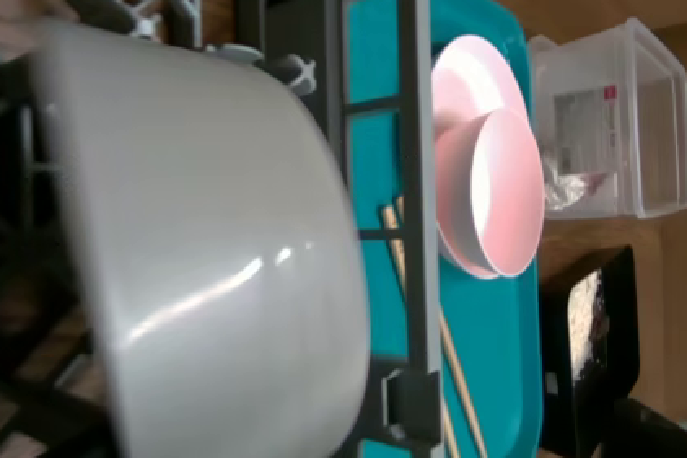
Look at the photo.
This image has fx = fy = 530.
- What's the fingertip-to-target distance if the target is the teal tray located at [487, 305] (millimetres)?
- 366 mm
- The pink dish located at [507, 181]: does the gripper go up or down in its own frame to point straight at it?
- down
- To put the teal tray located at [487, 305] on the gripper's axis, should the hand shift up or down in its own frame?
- down
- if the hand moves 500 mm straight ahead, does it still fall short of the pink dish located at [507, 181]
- no
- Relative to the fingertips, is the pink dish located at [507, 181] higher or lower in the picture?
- higher
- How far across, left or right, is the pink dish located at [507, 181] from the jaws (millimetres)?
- right 91 mm
